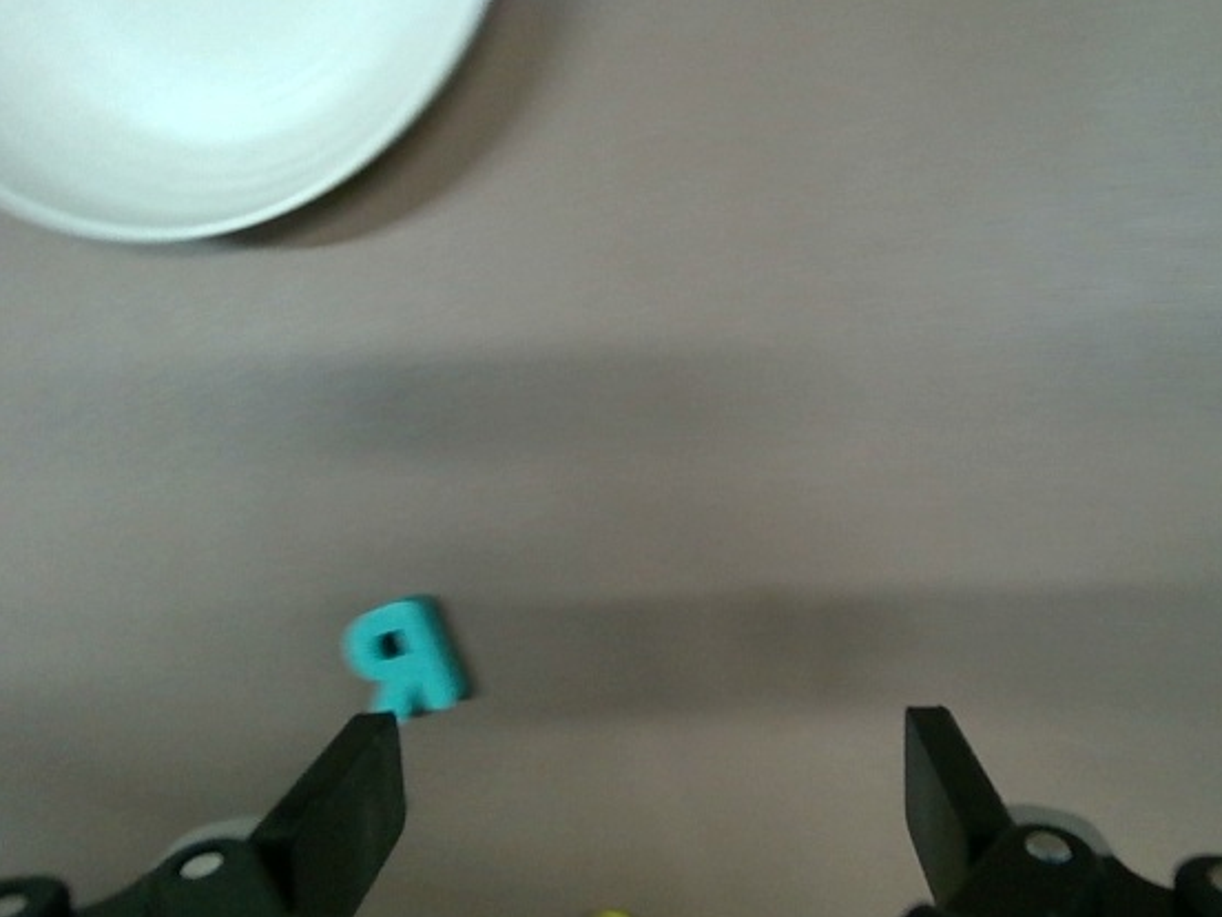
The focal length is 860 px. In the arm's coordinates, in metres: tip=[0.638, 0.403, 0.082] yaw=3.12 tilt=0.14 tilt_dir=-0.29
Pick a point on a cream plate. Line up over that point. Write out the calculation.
Cream plate: at (222, 40)
Where the gripper would land: (710, 594)
Gap right in the picture ~ -0.141 m
Gap up in the picture ~ 0.161 m
Picture right, in the arm's axes = (cos(yaw), sin(yaw)) = (cos(3.12), sin(3.12)) = (-1.000, 0.022)
Picture up, in the arm's axes = (-sin(yaw), cos(yaw)) = (-0.022, -1.000)
Move = gap right * picture right + gap up * picture up = -0.141 * (-1.000, 0.022) + 0.161 * (-0.022, -1.000) = (0.137, -0.164) m
Goal = tip + move = (0.638, 0.403) + (0.137, -0.164) = (0.775, 0.239) m
Length of the move = sqrt(0.137**2 + (-0.164)**2) = 0.214 m
Lined up already (within 0.02 m)? 0.214 >= 0.02, so no
